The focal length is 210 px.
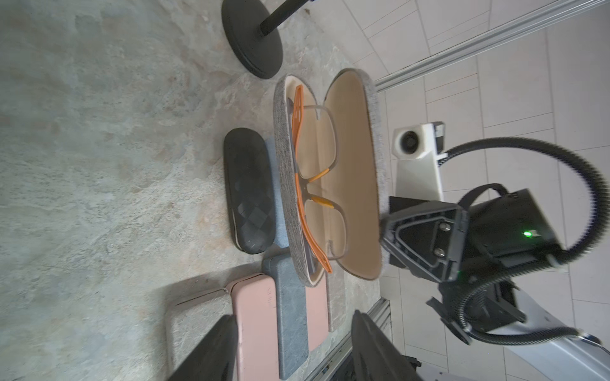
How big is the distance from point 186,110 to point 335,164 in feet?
0.618

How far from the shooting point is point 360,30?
535 millimetres

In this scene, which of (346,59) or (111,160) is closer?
(111,160)

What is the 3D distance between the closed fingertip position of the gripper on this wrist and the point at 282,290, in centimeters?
21.9

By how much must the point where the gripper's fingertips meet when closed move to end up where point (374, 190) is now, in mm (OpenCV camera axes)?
(59, -57, 65)

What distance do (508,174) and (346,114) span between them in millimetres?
649

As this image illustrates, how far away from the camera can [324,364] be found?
426 millimetres

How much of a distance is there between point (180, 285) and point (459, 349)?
79.0cm

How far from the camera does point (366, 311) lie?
0.606 m

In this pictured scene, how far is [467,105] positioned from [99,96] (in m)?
0.821

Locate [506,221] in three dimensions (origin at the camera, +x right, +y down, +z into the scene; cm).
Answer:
(18.5, 1.7, 18.6)

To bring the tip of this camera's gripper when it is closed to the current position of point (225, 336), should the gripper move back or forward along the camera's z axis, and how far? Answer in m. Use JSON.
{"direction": "back", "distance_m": 0.017}

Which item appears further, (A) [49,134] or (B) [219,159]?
(B) [219,159]

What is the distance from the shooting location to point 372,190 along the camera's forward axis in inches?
6.37

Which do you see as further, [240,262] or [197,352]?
[240,262]

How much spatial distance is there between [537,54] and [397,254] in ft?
2.447

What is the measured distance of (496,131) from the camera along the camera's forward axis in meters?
0.584

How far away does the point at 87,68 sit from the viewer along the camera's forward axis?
0.613ft

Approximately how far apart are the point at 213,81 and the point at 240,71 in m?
0.054

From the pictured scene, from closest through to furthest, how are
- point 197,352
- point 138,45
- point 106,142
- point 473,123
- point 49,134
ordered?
point 197,352, point 49,134, point 106,142, point 138,45, point 473,123

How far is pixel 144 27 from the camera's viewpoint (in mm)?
223

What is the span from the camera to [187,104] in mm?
252

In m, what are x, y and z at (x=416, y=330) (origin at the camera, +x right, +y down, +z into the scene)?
(0.392, 0.399, 0.692)

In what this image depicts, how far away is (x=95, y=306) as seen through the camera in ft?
0.590

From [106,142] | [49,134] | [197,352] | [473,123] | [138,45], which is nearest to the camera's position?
[197,352]

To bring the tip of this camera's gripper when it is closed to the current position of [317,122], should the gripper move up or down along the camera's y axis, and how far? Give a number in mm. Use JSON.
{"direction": "up", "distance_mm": 122}

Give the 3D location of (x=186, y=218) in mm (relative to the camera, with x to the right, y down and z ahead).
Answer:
(-125, 20, 243)
